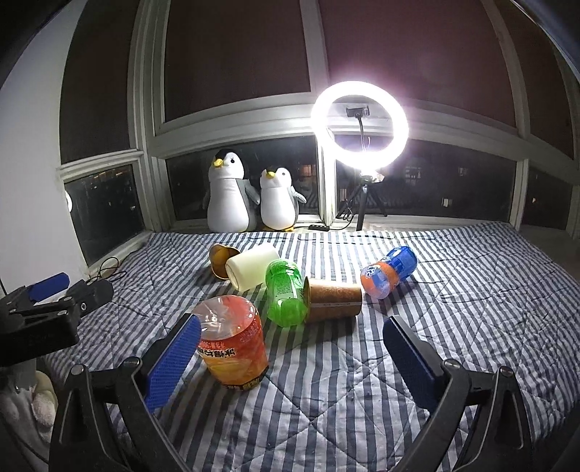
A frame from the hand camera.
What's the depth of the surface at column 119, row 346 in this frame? 29 cm
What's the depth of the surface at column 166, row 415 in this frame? 19 cm
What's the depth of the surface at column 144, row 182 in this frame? 78 cm
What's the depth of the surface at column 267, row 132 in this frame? 67 cm
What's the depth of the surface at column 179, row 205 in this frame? 91 cm
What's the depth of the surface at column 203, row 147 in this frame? 75 cm
